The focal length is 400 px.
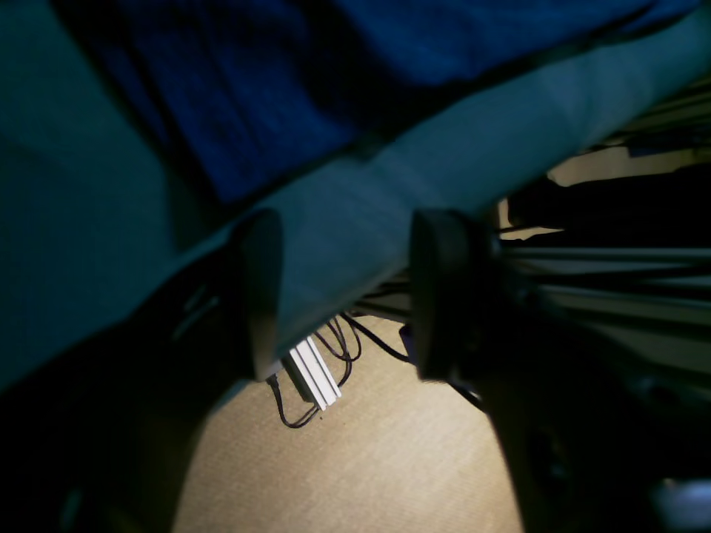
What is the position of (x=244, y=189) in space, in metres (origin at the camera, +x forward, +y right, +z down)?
(0.127, -0.035, -0.024)

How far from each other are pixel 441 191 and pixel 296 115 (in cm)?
7.0

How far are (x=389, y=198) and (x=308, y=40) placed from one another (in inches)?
2.43

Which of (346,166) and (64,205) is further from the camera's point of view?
(346,166)

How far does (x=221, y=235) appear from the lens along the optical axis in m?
0.127

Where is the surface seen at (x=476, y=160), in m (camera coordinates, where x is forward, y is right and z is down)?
(0.182, 0.055, -0.048)

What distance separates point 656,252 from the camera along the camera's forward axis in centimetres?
24.4

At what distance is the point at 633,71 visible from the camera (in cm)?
24.5

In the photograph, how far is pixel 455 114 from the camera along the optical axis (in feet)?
0.571

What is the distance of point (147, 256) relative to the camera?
117mm

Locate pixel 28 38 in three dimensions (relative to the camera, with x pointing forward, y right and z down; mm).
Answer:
(101, -83, -58)

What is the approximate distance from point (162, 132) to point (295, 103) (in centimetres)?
4.2

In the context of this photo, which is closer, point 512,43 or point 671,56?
point 512,43

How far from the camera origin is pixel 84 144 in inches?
4.25

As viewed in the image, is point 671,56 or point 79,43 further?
point 671,56

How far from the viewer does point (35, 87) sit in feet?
0.335

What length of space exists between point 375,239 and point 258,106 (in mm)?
62

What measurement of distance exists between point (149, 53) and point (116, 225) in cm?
4.9

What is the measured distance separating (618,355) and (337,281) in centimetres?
9.9

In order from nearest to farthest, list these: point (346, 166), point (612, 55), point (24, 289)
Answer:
point (24, 289), point (346, 166), point (612, 55)

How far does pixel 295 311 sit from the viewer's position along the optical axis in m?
0.141

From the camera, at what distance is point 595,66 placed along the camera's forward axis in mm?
224

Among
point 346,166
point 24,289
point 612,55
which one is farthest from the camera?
point 612,55
